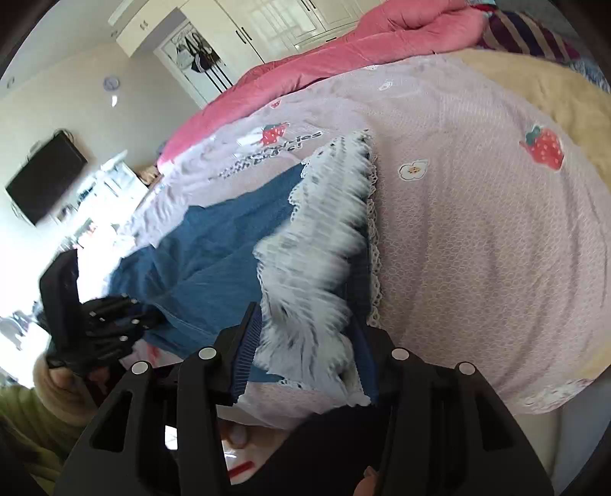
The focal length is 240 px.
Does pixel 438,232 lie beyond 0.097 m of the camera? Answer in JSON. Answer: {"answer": true}
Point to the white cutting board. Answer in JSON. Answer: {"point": null}
